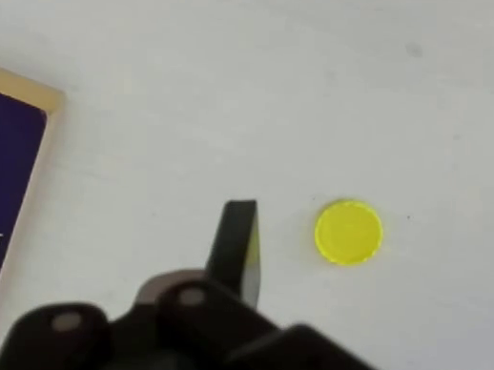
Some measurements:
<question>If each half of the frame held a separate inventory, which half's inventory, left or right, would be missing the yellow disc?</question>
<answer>left</answer>
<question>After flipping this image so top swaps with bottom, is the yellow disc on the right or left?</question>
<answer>right</answer>
